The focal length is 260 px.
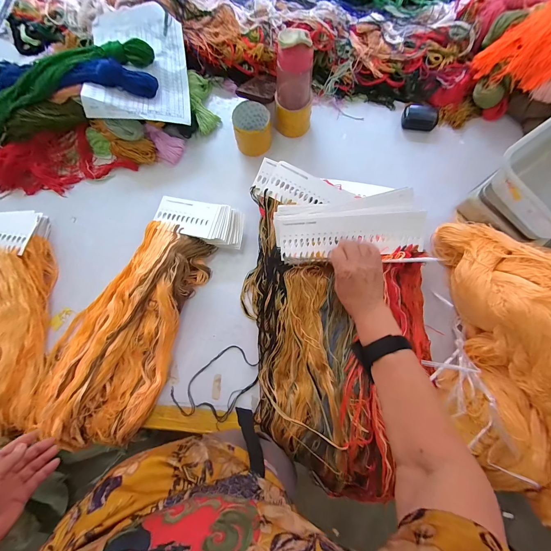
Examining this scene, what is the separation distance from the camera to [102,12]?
2.034ft

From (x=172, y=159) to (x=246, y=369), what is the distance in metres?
0.509

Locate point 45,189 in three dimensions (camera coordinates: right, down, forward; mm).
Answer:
(-553, -207, 625)

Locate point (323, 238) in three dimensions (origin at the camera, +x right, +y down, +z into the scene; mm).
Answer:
(92, -71, 495)

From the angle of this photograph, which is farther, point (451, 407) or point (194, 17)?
point (194, 17)

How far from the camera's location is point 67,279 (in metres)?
0.597

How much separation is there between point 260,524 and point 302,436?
0.908 ft

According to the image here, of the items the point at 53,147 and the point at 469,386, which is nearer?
the point at 469,386

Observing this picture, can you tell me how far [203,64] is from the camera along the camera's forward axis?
0.630 metres

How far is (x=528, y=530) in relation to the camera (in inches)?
42.08

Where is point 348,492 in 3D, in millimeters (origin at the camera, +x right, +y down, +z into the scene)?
(131, 388, 464)

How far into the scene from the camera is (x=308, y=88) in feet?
1.738

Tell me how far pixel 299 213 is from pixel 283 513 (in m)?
0.435

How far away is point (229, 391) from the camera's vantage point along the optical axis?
0.521 meters

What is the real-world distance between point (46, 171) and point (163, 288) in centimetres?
43.1

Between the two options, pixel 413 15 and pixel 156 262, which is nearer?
pixel 156 262

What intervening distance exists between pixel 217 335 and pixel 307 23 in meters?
0.733

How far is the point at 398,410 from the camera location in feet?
1.043

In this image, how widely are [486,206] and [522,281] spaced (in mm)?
180

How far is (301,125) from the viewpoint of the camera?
0.603m

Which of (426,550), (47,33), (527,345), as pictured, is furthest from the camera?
(47,33)

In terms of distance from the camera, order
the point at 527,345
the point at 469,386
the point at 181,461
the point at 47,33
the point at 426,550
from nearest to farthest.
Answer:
the point at 426,550 → the point at 181,461 → the point at 527,345 → the point at 469,386 → the point at 47,33

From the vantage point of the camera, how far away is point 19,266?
52.6cm
